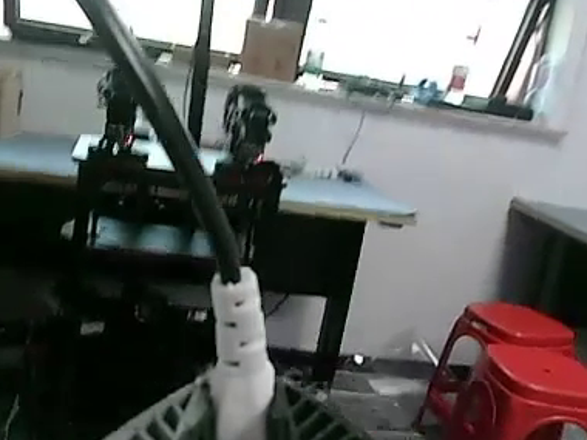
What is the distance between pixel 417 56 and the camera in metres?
2.17

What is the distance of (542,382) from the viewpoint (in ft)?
5.33

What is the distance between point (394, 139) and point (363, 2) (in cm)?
41.2

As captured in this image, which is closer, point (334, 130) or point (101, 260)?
point (101, 260)

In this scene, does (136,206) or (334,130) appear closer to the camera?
(136,206)

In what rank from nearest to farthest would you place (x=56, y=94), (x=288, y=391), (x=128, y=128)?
1. (x=288, y=391)
2. (x=128, y=128)
3. (x=56, y=94)

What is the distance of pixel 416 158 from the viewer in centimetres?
214.4

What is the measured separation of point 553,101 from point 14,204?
155.8cm

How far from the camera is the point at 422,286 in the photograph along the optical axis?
7.390 ft

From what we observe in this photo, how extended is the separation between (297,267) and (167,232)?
52.2 centimetres

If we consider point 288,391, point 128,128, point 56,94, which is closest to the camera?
point 288,391

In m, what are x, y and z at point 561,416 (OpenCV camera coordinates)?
(0.605, 0.444, 1.579)

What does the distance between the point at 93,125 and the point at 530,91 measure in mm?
1328

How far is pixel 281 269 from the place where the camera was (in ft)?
6.08

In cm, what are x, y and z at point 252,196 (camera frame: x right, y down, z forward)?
(-7.4, -4.2, 126.0)

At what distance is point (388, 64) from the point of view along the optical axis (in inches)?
85.19

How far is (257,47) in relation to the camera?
2.03m

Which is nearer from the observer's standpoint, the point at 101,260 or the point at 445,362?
the point at 101,260

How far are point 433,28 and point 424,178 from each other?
17.62 inches

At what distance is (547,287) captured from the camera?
2164 mm

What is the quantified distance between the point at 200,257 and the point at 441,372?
1.02m

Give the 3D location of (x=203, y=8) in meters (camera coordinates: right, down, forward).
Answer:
(-0.188, -0.439, 1.470)

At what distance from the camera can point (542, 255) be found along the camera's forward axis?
226.0 centimetres
